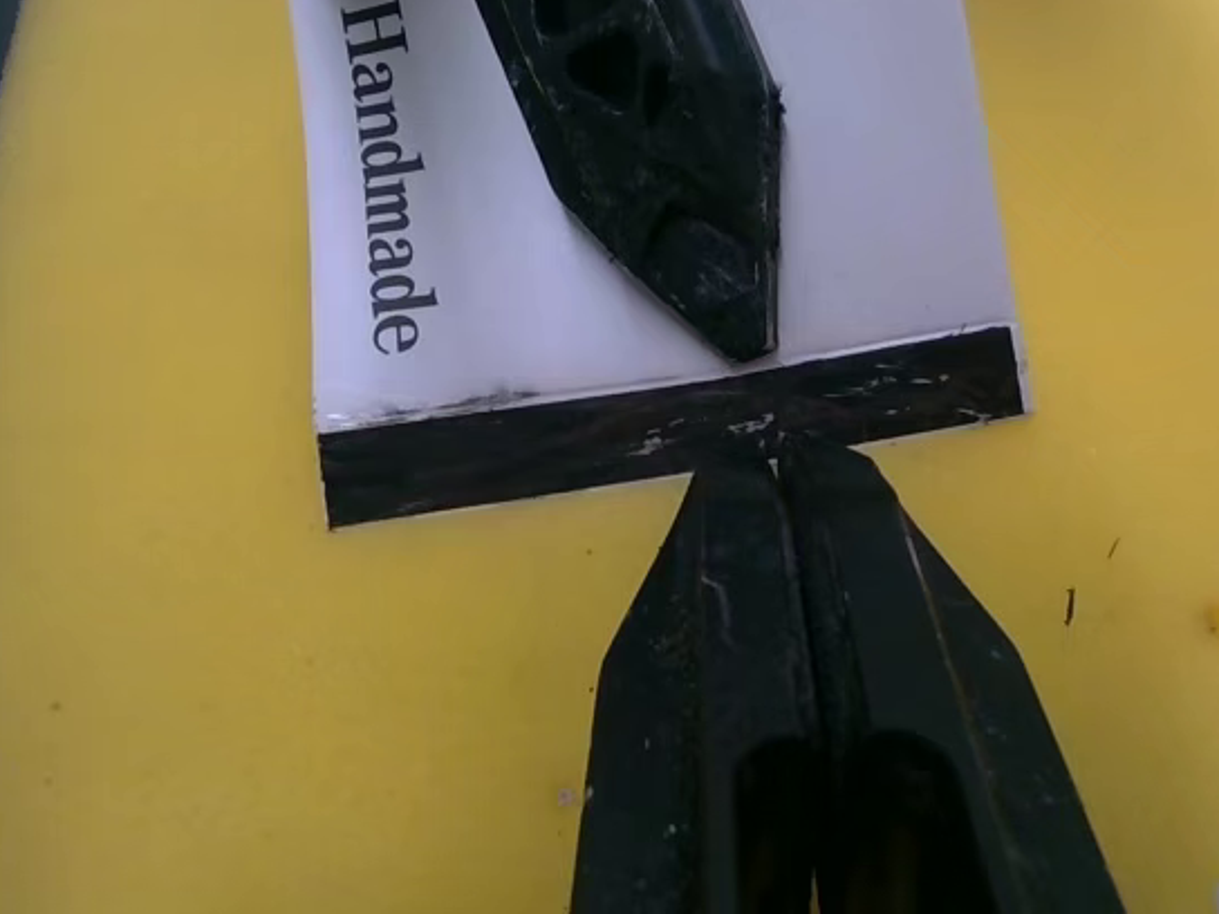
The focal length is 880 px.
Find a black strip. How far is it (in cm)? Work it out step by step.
Pixel: (469, 460)
Endpoints: (325, 482), (1015, 372)
Size in the image = √((1015 - 325)² + (482 - 372)²) = 699 px
Actual size ≈ 8.3 cm
Distance = focal length · actual size / size in the image = 880 · 8.3 / 699 = 10.4 cm
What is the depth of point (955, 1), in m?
0.118
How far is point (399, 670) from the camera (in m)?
0.097
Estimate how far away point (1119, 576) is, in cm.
9.9
